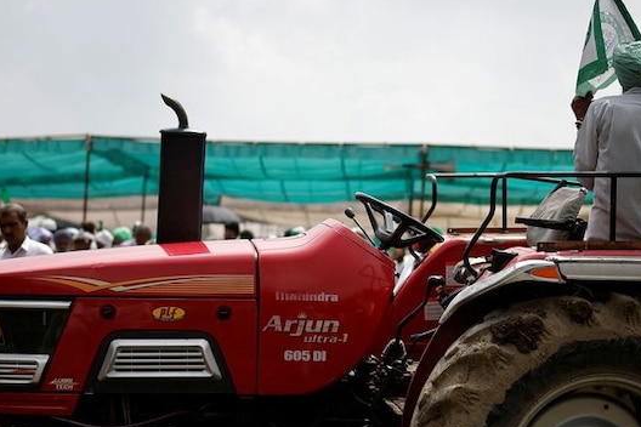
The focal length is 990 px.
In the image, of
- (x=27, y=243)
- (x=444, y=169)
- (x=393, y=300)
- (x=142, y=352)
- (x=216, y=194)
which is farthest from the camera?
(x=216, y=194)

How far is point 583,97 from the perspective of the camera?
16.6ft

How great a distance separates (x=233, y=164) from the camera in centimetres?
1638

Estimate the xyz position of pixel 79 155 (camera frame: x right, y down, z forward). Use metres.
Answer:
(-3.94, -0.94, 16.38)

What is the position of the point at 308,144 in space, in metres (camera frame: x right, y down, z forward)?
(-0.18, -1.05, 15.40)

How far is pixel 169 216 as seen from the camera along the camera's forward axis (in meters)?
4.93

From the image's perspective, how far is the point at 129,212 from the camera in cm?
2136

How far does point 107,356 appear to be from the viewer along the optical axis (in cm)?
445

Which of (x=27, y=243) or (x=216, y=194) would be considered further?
(x=216, y=194)

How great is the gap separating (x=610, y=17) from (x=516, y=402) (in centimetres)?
280

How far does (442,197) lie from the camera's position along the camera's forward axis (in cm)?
1729

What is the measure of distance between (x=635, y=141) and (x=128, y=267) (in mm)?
2330

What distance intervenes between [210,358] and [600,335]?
1.71 meters

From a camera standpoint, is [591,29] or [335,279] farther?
[591,29]

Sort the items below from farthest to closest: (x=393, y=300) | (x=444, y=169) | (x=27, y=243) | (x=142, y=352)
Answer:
(x=444, y=169), (x=27, y=243), (x=393, y=300), (x=142, y=352)

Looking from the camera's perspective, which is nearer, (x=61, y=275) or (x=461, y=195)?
(x=61, y=275)

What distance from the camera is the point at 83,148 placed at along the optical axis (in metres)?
15.8

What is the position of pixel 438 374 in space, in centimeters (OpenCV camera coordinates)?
(47, 64, 392)

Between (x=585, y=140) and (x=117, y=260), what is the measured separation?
219 centimetres

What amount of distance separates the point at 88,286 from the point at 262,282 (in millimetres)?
781

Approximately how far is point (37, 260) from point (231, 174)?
12.5 m

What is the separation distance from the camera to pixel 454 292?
15.8 feet

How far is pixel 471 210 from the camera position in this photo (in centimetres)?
1800
